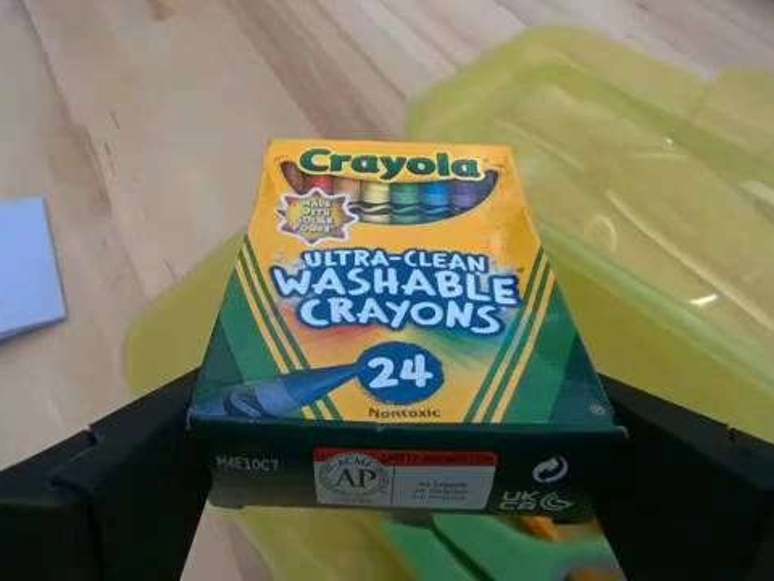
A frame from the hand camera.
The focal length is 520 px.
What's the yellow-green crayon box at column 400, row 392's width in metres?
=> 0.061
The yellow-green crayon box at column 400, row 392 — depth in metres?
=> 0.080
